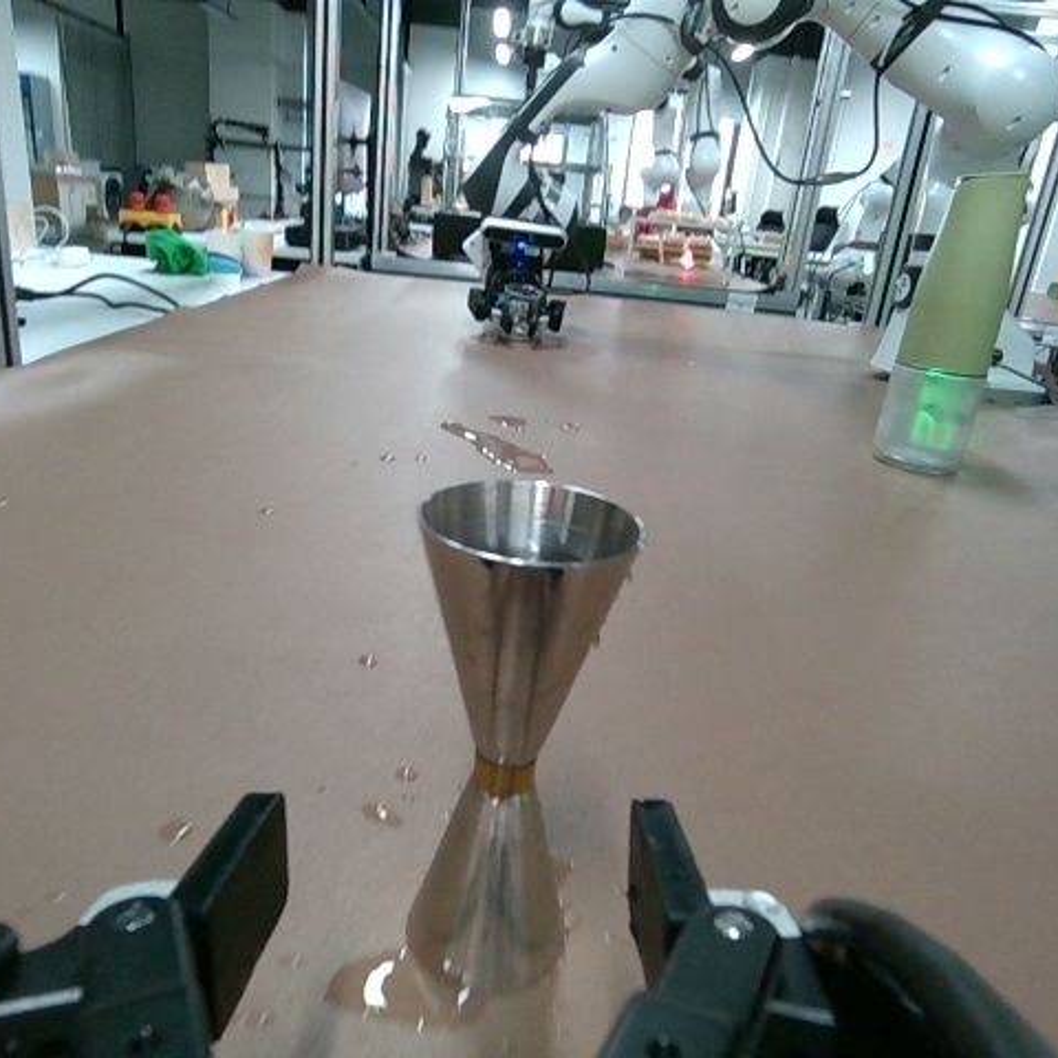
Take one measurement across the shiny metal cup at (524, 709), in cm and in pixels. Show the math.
True size ≈ 12.5 cm
Edges: (516, 988), (532, 481)
Size in the image = √((532 − 516)² + (988 − 481)²) = 507 px
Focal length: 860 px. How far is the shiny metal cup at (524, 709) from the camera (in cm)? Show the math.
Distance from the camera = focal length × true size / size in the image = 860 × 12.5 / 507 = 21.2 cm
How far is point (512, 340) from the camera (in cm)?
115.8
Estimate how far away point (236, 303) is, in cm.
124.6
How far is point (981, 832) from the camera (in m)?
0.283
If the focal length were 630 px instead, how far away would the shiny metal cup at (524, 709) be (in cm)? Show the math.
Distance from the camera = focal length × true size / size in the image = 630 × 12.5 / 507 = 15.5 cm
